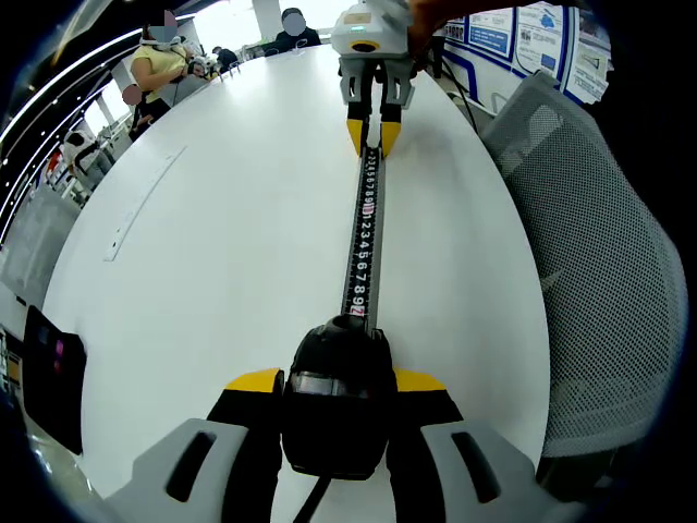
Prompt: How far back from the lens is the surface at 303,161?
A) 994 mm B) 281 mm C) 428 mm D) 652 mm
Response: B) 281 mm

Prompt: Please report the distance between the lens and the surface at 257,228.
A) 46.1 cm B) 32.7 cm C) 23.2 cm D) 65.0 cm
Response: C) 23.2 cm

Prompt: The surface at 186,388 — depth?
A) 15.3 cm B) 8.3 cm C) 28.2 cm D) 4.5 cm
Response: A) 15.3 cm

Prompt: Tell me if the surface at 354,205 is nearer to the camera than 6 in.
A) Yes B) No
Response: B) No

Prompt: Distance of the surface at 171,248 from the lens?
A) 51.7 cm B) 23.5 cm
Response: B) 23.5 cm

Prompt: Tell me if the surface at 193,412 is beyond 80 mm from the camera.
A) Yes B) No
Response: A) Yes

